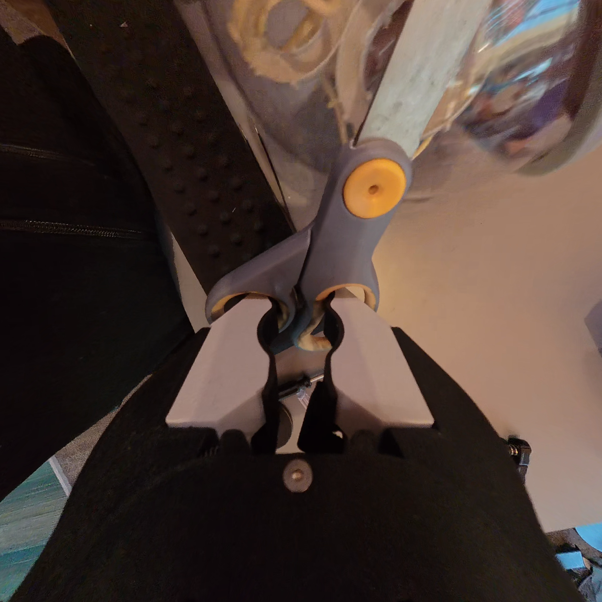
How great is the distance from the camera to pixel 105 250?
0.624 feet

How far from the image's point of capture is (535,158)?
0.328 feet

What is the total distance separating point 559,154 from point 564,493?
0.340 meters

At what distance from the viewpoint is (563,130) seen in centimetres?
7.7

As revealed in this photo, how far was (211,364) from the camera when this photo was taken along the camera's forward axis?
0.078 metres

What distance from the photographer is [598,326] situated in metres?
0.226

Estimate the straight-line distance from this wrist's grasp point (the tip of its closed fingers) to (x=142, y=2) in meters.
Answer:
0.280

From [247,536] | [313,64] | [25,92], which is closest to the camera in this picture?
[247,536]

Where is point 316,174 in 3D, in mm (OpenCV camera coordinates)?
(14, -118, 236)

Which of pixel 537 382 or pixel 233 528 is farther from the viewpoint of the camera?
pixel 537 382

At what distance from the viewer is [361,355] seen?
82 mm

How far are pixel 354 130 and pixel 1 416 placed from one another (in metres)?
0.264

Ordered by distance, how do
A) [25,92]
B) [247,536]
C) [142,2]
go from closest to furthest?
1. [247,536]
2. [25,92]
3. [142,2]

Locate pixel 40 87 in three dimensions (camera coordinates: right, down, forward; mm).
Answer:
(-177, -145, 171)

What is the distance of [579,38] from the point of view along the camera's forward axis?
0.188 ft

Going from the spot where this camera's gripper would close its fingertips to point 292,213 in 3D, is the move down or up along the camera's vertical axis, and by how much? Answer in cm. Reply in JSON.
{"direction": "up", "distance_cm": 6.9}

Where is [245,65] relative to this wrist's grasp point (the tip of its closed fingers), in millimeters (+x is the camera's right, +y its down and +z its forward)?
(-50, -197, 74)

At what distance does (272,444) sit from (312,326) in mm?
205

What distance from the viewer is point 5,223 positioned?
14.4 centimetres

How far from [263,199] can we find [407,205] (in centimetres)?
13.2

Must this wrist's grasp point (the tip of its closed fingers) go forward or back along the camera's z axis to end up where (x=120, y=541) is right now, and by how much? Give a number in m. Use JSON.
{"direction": "back", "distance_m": 0.111}

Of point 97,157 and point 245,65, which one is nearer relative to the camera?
point 97,157

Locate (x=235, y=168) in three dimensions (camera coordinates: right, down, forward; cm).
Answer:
(-5.9, -11.9, 22.7)

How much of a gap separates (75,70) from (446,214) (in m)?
0.356

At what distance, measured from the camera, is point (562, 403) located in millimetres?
239

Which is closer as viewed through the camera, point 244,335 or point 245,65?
point 244,335

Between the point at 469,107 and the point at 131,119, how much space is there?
0.263 m
